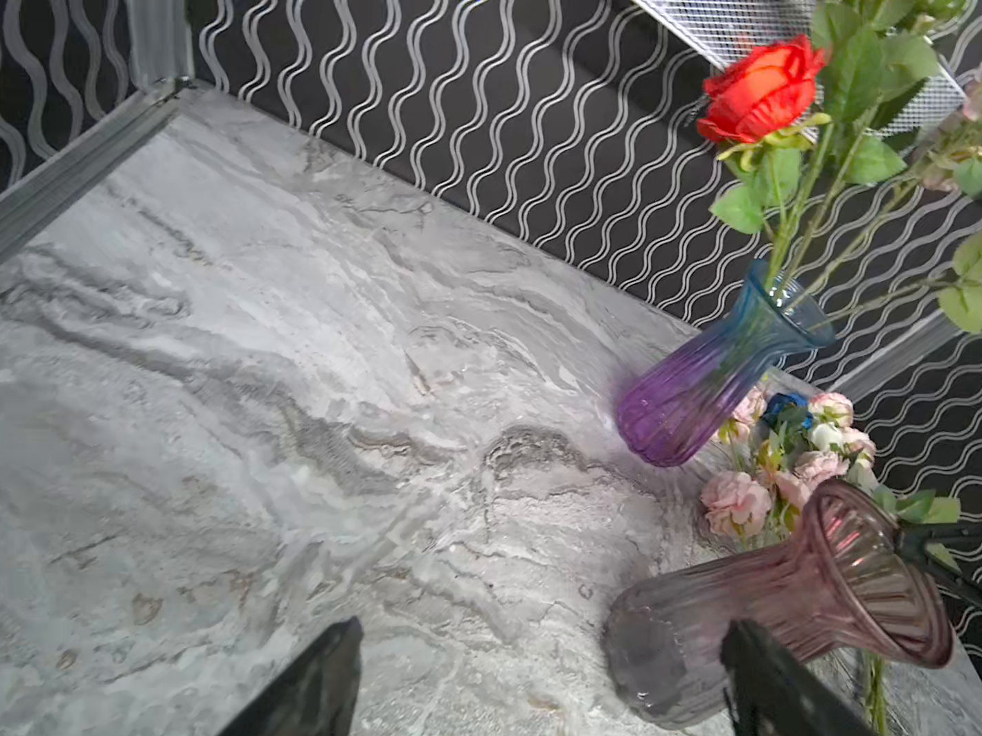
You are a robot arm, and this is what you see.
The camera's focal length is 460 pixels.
Turning the image 90 degrees clockwise, in which half would the purple vase near <685, 396> land, bottom or top? Format: JSON -> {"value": "bottom"}
Imagine walking toward the camera from a point far beyond both objects along its line of sight. Which would you reach second, the purple vase near <685, 396> or the orange-red rose near <763, 91>? Format: JSON -> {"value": "the orange-red rose"}
To tow the pink vase near <828, 586> further from the centre of the photo, which side of it should the rope be tied to, right or left? Format: JSON -> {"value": "right"}
